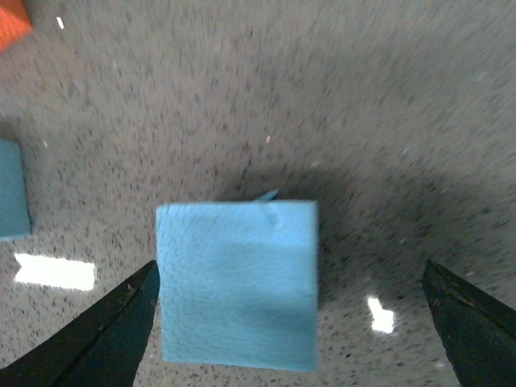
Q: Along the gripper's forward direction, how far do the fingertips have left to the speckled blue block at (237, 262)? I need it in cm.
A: 0.9 cm
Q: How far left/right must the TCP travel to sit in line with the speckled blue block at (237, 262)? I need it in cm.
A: 1.5 cm left
